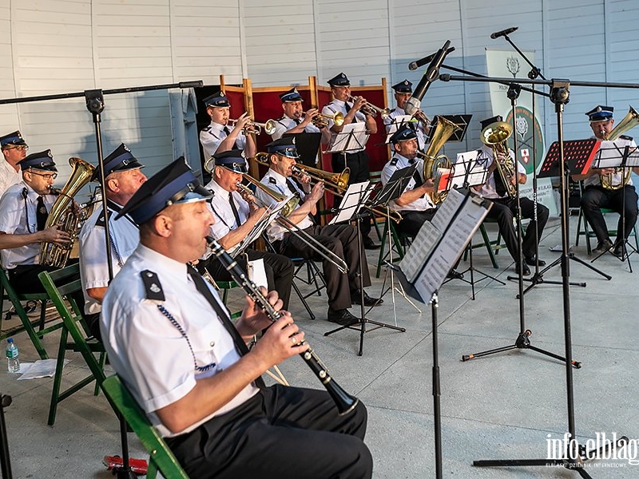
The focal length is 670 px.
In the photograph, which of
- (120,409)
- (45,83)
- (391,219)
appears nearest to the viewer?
(120,409)

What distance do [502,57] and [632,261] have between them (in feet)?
11.8

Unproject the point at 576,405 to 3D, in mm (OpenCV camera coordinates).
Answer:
(1447, 934, 3782)

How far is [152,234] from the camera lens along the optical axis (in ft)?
7.79

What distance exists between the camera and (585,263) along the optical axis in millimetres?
6529

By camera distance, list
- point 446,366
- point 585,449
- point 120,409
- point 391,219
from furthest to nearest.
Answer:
point 391,219 → point 446,366 → point 585,449 → point 120,409

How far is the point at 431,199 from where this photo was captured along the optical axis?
696 cm

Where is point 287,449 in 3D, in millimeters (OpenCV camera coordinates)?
(-109, 707, 2245)

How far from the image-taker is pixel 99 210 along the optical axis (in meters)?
3.98

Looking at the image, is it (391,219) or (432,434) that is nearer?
(432,434)

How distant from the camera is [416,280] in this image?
2.74 meters

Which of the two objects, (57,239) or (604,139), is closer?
(57,239)

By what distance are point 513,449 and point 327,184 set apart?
3332mm

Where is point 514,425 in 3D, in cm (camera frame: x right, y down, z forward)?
(104, 99, 357)

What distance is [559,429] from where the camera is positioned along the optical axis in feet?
11.5

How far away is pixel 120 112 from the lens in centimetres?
961

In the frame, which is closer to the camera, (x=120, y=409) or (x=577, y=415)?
(x=120, y=409)

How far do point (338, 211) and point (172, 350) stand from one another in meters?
3.07

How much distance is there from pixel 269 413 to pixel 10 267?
3.60m

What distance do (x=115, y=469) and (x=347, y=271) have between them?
2.81 m

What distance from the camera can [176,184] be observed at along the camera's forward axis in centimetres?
234

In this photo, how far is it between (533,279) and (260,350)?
4492 millimetres

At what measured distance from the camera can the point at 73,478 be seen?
329 cm
